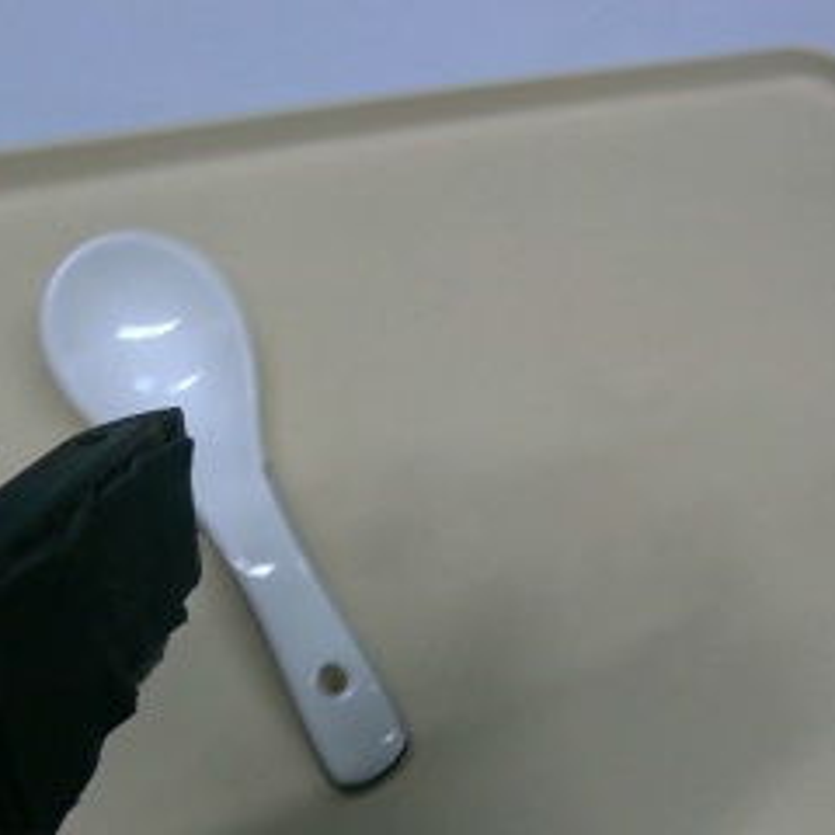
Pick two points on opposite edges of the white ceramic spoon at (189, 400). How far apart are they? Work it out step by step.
Real span ≈ 12.0 cm
Edge pixels: (82, 244), (374, 669)
Span in the image = √((374 − 82)² + (669 − 244)²) = 516 px
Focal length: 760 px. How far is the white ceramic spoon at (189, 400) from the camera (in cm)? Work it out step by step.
Depth = focal length × real span ÷ span in the image = 760 × 12.0 ÷ 516 = 17.7 cm
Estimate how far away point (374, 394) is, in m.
0.201
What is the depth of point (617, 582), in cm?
18.4
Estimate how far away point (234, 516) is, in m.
0.167
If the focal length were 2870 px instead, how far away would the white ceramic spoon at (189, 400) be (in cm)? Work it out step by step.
Depth = focal length × real span ÷ span in the image = 2870 × 12.0 ÷ 516 = 66.7 cm
